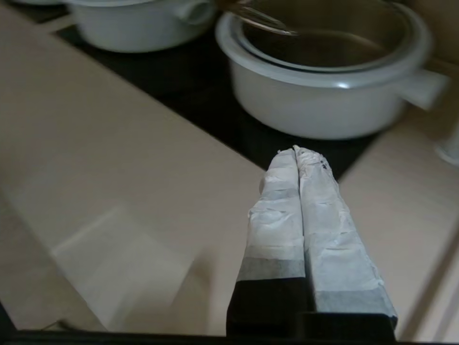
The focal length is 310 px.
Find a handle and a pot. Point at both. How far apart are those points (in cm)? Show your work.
Handle: pixel (420, 87), depth ~ 42.8 cm
Pot: pixel (125, 25), depth ~ 62.3 cm
Gap across the image ~ 54.0 cm
Depth gap = 62.3 - 42.8 = 19.5 cm
Total distance = sqrt(gap across the image**2 + depth gap**2) = sqrt(54.0**2 + 19.5**2) = 57.4 cm
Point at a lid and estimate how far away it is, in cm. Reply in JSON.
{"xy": [354, 31], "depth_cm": 61.6}
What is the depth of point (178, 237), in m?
0.350
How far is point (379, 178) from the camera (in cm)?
41.1
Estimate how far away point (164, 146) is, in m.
0.464
